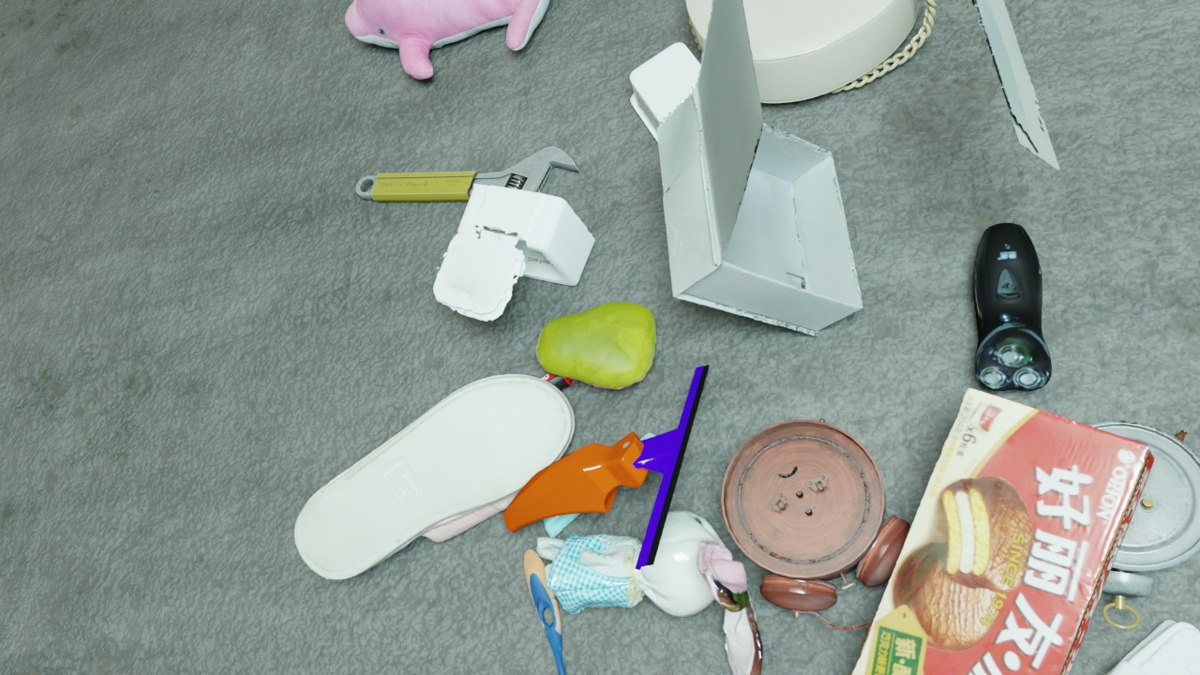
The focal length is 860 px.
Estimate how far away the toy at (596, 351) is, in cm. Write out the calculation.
Opposite edges: (536, 346), (655, 346)
Actual size across the view: about 10.8 cm
Size in pixels = 655 - 536 = 119 px
Distance = focal length * actual size / size in pixels = 860 * 10.8 / 119 = 78.1 cm
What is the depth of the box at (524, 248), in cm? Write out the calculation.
Opposite edges: (541, 192), (489, 321)
Actual size across the view: about 13.1 cm
Size in pixels = sqrt((541 - 489)^2 + (321 - 192)^2) = 139 px
Distance = focal length * actual size / size in pixels = 860 * 13.1 / 139 = 81.1 cm
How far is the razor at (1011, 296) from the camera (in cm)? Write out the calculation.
Opposite edges: (1008, 223), (1014, 389)
Actual size across the view: about 13.0 cm
Size in pixels = sqrt((1014 - 1008)^2 + (389 - 223)^2) = 166 px
Distance = focal length * actual size / size in pixels = 860 * 13.0 / 166 = 67.3 cm
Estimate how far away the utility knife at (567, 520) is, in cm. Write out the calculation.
Opposite edges: (545, 530), (654, 435)
Actual size across the view: about 12.7 cm
Size in pixels = sqrt((654 - 545)^2 + (530 - 435)^2) = 145 px
Distance = focal length * actual size / size in pixels = 860 * 12.7 / 145 = 75.3 cm
